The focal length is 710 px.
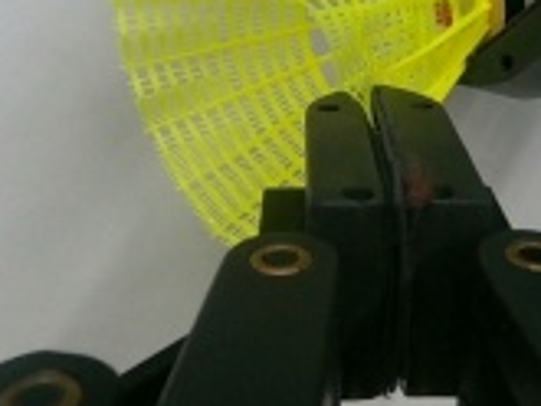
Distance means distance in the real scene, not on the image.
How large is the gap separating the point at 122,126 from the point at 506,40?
0.299 feet

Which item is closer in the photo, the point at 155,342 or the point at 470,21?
the point at 470,21

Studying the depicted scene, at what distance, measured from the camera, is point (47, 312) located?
160 millimetres

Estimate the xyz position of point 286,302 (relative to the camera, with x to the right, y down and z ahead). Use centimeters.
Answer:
(0.2, 1.0, 7.1)

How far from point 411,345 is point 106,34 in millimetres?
124

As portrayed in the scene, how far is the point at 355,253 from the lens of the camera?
8.5cm

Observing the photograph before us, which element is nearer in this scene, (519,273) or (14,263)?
(519,273)

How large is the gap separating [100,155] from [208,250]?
34 mm

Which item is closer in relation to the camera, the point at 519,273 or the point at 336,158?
the point at 519,273

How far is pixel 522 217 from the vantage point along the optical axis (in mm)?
170

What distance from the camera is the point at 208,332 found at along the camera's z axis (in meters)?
0.068

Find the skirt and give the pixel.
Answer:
(293,11)

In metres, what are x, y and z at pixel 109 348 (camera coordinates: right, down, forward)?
(-0.034, 0.032, 0.158)

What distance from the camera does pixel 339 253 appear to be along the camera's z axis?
0.085 metres

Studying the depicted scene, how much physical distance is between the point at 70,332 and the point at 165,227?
0.100ft

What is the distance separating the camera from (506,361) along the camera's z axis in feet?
0.224

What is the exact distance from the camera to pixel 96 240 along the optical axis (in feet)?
0.539

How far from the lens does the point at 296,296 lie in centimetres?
7.2
